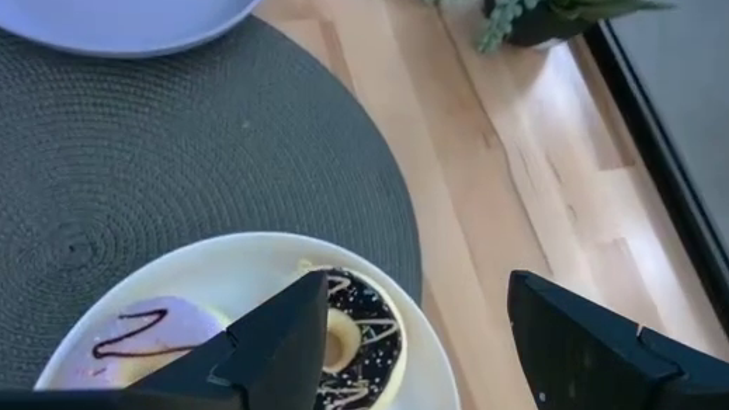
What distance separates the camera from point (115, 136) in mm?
264

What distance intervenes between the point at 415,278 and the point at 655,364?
0.21 meters

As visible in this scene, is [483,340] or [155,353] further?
[483,340]

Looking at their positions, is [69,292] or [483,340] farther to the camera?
[483,340]

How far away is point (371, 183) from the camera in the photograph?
0.29m

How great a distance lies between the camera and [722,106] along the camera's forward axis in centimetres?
149.2

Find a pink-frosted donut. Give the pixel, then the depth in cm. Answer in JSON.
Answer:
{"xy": [149, 336], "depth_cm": 19.8}

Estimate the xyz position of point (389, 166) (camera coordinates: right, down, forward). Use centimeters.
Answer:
(1.7, -2.5, 30.1)

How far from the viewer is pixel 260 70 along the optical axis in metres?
0.30

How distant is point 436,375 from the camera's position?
0.24 m

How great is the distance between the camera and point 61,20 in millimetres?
273

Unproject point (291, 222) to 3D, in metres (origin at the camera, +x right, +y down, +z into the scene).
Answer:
(-0.042, 0.010, 0.270)

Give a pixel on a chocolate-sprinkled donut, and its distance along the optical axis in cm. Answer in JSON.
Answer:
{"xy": [351, 346], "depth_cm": 21.8}

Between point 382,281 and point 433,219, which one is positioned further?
point 433,219

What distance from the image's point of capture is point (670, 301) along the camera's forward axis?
320 millimetres

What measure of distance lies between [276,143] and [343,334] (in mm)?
128

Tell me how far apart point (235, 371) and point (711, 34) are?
83.05 inches

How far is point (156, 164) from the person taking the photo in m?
0.26

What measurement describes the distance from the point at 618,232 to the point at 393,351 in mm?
215
